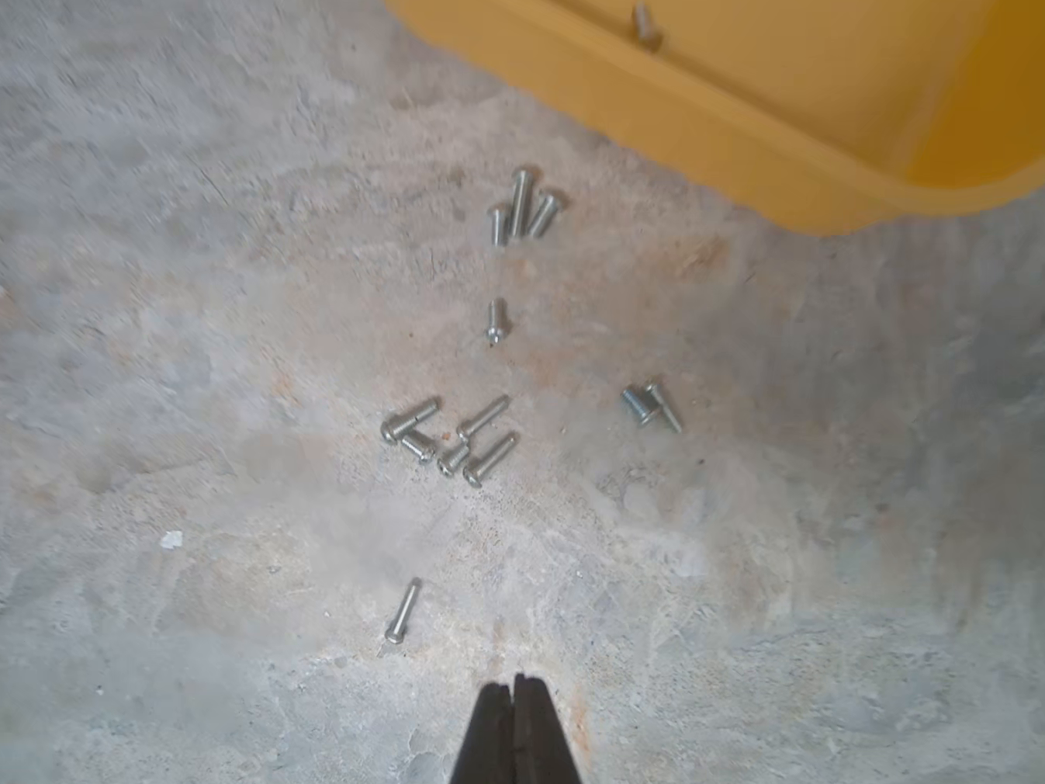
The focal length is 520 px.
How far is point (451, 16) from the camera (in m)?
0.170
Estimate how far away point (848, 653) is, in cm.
21.0
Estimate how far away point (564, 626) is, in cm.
21.1
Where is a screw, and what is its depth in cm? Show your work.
Pixel: (479, 466)
Opposite edges: (468, 482), (509, 432)
Apparent size = sqrt((509 - 468)^2 + (482 - 432)^2) = 65 px
Real size ≈ 2.5 cm
Distance = focal length * real size / apparent size = 520 * 2.5 / 65 = 20.0 cm
